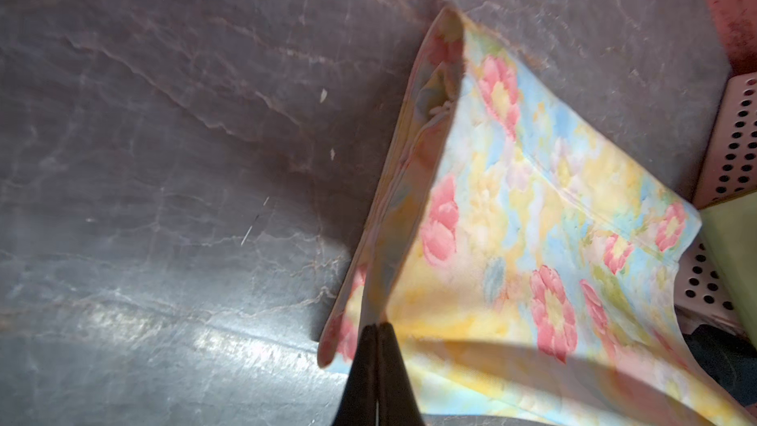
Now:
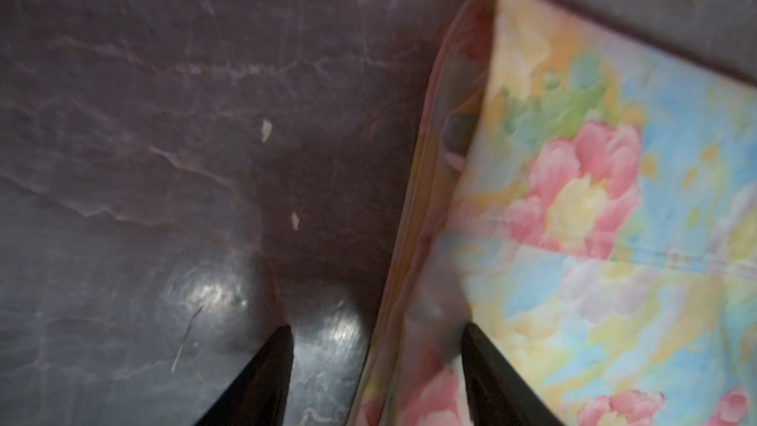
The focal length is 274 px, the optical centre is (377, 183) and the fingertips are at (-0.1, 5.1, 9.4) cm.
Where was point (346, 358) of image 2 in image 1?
[349, 252]
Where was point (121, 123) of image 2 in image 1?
[241, 74]
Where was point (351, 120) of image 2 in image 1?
[370, 100]
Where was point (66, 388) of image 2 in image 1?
[167, 247]
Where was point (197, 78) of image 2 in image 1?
[290, 57]
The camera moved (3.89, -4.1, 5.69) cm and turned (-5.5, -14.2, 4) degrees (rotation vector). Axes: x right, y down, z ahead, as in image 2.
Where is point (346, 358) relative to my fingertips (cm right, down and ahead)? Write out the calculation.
Same point in image 1: (349, 252)
Lens distortion: small
With the camera's turn undone = (349, 252) rotated by (5.5, 14.2, -4) degrees = (421, 224)
Disparity in y = 224 − 358 = -134 px
Pixels from centre = 224 − 183 = 41 px
Depth = (focal length × move down − pixels from centre × move ahead) ÷ disparity = (274 × (-4.1) − 41 × 5.69) ÷ (-134) = (-1123.4 − 233.29) ÷ (-134) = -1356.69 ÷ (-134) = 10.1 cm
Right of the camera ≈ -1.1 cm
Down from the camera ≈ 6.0 cm
From the fingertips = (right, down, depth) − fingertips = (-1.1, 6.0, 10.1) − (-0.1, 5.1, 9.4) = (-1.0, 0.9, 0.7) cm
Would the fingertips close on that exact spot? maybe
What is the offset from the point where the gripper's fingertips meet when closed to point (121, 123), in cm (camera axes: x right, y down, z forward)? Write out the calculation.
Same point in image 1: (241, 74)
Lens distortion: small
With the camera's turn undone = (241, 74) rotated by (5.5, 14.2, -4) degrees = (307, 61)
Disparity in x = 307 − 121 = 186 px
Pixels from centre = 307 − 377 = -70 px
Depth = (focal length × move right − pixels from centre × move ahead) ÷ disparity = (274 × 3.89 − (-70) × 5.69) ÷ 186 = (1065.86 − (-398.3)) ÷ 186 = 1464.16 ÷ 186 = 7.9 cm
Right of the camera = (x − centre x) × depth ÷ focal length = (121 − 377) × 7.9 ÷ 274 = -7.4 cm
Down from the camera = (y − centre y) × depth ÷ focal length = (123 − 183) × 7.9 ÷ 274 = -1.7 cm
From the fingertips = (right, down, depth) − fingertips = (-7.4, -1.7, 7.9) − (-0.1, 5.1, 9.4) = (-7.3, -6.8, -1.5) cm
Would the fingertips close on that exact spot? no
